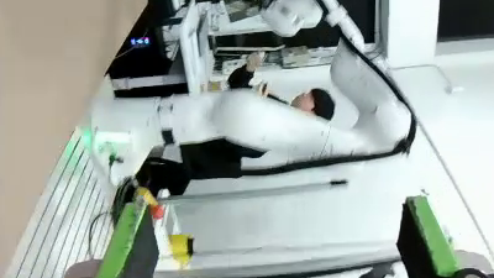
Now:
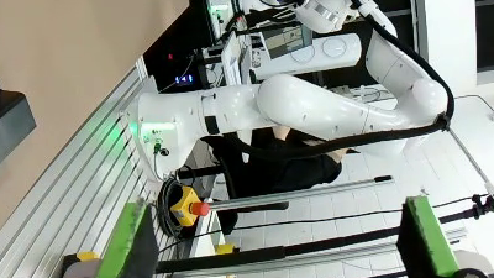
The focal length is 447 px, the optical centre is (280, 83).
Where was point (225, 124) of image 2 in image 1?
[181, 136]
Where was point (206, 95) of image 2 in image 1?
[163, 106]
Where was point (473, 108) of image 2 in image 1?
[429, 79]
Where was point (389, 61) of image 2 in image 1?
[355, 76]
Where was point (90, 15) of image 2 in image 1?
[38, 73]
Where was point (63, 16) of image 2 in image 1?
[7, 91]
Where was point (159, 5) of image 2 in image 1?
[115, 19]
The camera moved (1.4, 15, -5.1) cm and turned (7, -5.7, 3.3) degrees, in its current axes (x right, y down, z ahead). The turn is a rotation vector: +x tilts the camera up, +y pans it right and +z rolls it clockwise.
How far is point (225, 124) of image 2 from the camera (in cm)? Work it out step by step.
Same point in image 1: (181, 136)
Lens distortion: small
With the camera's turn undone = (181, 136) rotated by (-7, 5.7, -3.3) degrees = (230, 196)
Shift in y = 196 - 124 = 72 px
Pixels from centre = 196 - 83 = 113 px
Depth = (focal length * move down - pixels from centre * move ahead) / shift = (447 * 15 - 113 * (-5.1)) / 72 = (6705 - (-576.3)) / 72 = 7281.3 / 72 = 101.1 cm
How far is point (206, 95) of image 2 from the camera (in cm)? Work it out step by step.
Same point in image 1: (163, 106)
Lens distortion: small
With the camera's turn undone = (163, 106) rotated by (-7, 5.7, -3.3) degrees = (211, 166)
Shift in y = 166 - 95 = 71 px
Pixels from centre = 166 - 83 = 83 px
Depth = (focal length * move down - pixels from centre * move ahead) / shift = (447 * 15 - 83 * (-5.1)) / 71 = (6705 - (-423.3)) / 71 = 7128.3 / 71 = 100.4 cm
